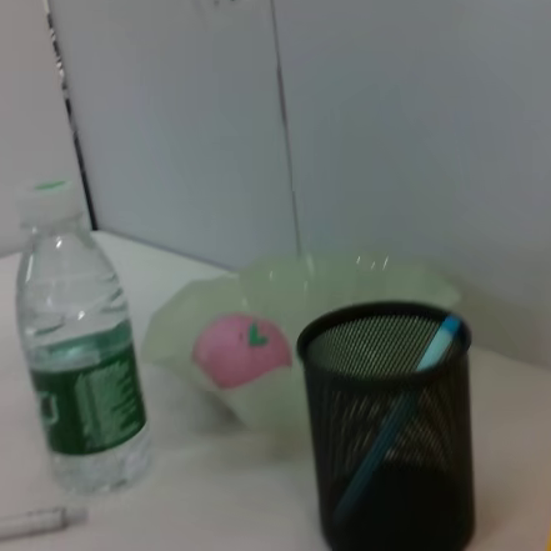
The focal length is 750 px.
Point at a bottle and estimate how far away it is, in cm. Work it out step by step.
Pixel: (74, 325)
Opposite edges: (49, 182), (103, 490)
Size in pixels = sqrt((103 - 49)**2 + (490 - 182)**2) = 313 px
Actual size ~ 18.0 cm
Distance = focal length * actual size / size in pixels = 750 * 18.0 / 313 = 43.1 cm
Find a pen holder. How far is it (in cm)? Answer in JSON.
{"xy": [360, 351], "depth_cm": 40.2}
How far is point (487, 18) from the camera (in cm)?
47.9
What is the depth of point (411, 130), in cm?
55.1
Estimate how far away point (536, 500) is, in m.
0.40
